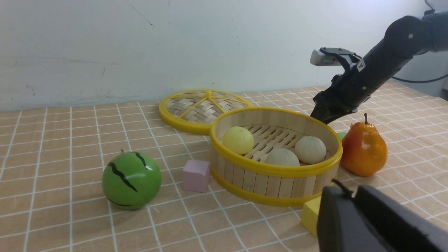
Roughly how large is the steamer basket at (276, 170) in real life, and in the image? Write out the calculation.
Actual size ~ 19.4 cm
Opposite edges: (212, 150), (339, 163)
Size in the image = sqrt((339 - 212)**2 + (163 - 150)**2) = 128 px
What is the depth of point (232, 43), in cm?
81.4
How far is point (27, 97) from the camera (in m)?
0.68
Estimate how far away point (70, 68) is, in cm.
69.0
